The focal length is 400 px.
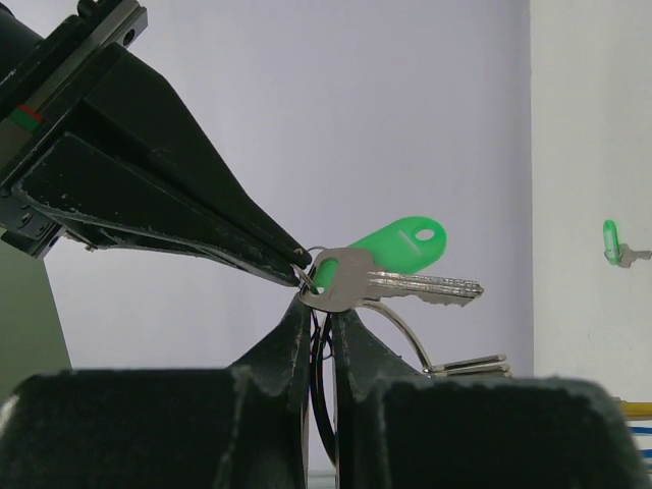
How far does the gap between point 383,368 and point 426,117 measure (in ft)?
2.095

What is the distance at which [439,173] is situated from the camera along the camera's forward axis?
0.670m

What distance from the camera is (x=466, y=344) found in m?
0.738

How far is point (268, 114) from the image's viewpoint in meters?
0.677

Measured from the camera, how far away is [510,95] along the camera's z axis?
0.628m

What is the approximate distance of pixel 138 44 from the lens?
26.62 inches

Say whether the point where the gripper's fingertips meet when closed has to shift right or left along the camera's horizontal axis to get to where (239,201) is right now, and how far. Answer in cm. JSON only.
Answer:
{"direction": "left", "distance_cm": 2.7}

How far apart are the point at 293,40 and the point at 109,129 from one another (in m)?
0.611

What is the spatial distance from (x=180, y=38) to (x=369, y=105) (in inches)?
13.20

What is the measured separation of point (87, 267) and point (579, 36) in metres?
0.875

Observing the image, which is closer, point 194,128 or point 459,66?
point 194,128

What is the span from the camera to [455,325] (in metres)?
0.731

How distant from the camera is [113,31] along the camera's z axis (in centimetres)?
12.1

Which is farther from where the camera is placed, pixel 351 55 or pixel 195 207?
pixel 351 55

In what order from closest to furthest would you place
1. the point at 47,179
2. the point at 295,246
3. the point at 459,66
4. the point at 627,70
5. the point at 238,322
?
the point at 47,179 < the point at 295,246 < the point at 627,70 < the point at 459,66 < the point at 238,322

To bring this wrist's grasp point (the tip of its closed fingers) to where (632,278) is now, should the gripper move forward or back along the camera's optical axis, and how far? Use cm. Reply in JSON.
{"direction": "forward", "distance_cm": 24.9}

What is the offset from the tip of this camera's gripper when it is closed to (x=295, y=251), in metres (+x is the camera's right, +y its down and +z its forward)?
(-0.010, -0.017, -0.022)

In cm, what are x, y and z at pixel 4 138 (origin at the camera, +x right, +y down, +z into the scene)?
(-8.4, -2.9, 10.3)

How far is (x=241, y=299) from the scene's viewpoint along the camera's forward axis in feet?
2.483

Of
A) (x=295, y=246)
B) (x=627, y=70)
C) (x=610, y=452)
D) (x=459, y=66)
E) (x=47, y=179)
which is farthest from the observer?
(x=459, y=66)

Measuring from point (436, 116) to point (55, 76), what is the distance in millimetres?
618

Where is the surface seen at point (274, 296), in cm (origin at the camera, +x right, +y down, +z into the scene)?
(-9.7, 9.0, 74.8)

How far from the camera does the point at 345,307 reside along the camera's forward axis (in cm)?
12.7

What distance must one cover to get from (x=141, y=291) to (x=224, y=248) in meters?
0.743

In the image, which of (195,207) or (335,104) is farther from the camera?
(335,104)

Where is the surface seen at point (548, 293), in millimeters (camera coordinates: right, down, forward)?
(340, 69, 607)

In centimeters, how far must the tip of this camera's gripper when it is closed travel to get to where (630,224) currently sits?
39.1
